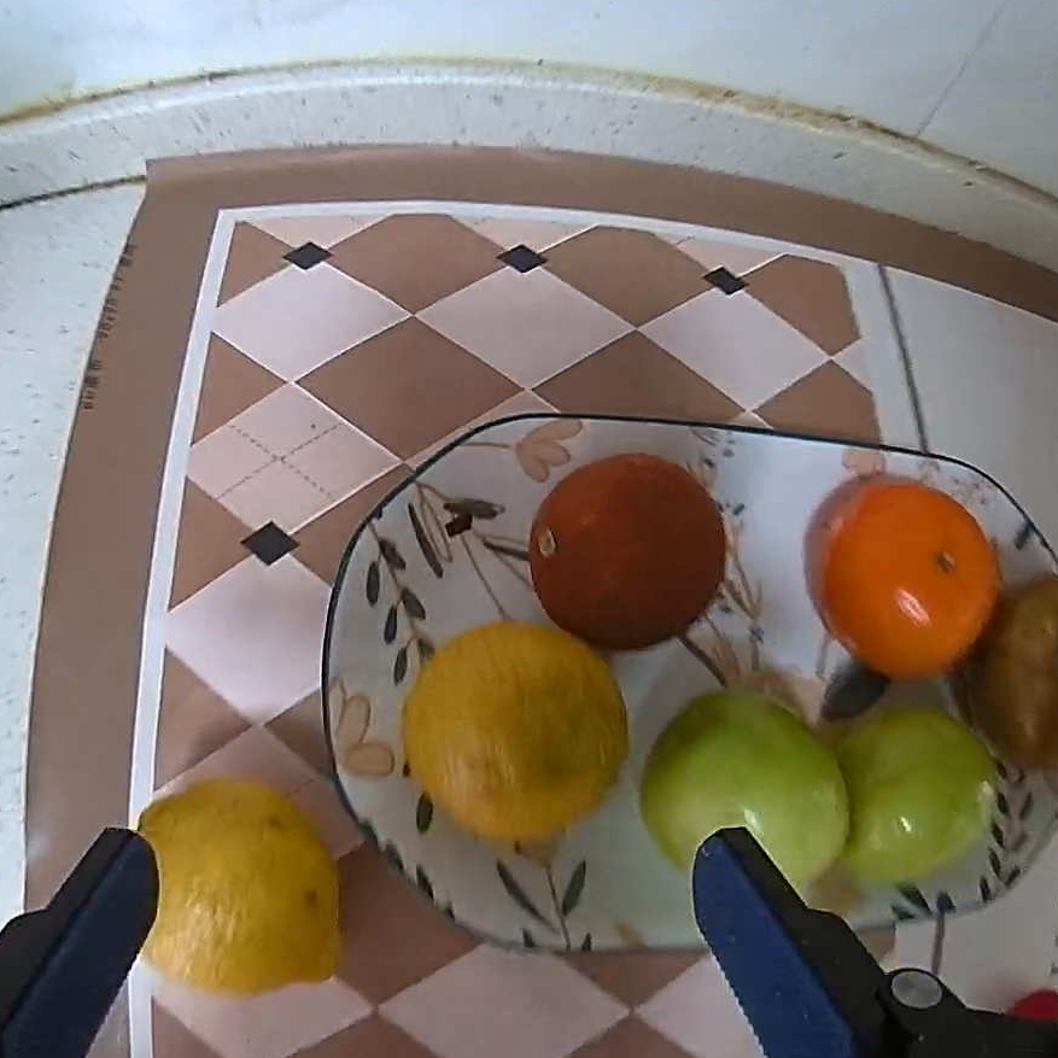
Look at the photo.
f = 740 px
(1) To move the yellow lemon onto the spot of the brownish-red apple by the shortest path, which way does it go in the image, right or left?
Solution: right
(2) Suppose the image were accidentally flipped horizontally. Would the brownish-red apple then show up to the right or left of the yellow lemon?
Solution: left
